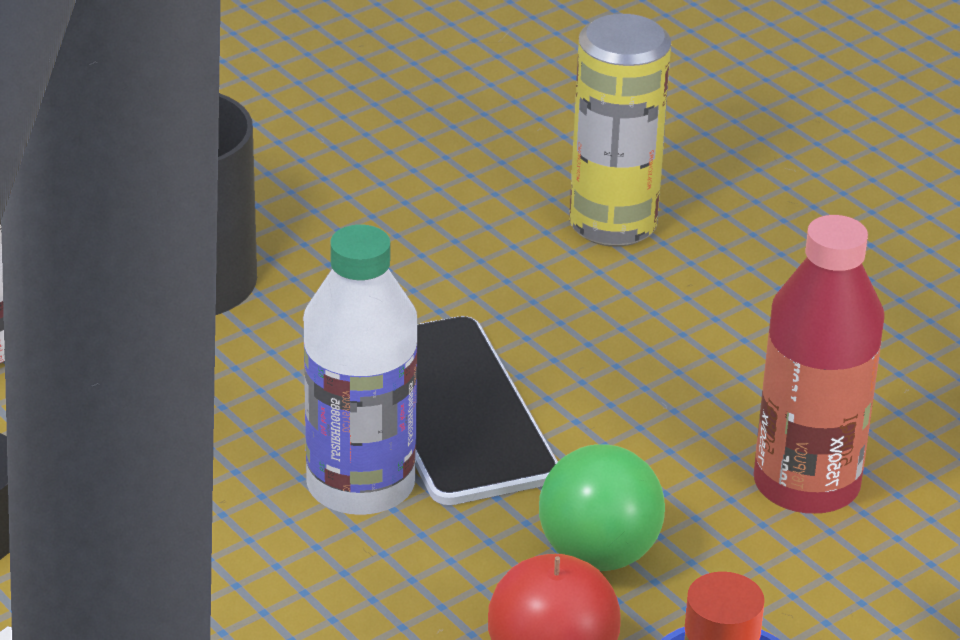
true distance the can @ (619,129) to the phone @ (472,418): 0.2 m
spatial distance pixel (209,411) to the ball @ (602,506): 0.4 m
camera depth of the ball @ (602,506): 1.4 m
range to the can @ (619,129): 1.6 m
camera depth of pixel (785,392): 1.5 m
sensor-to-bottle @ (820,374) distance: 1.4 m
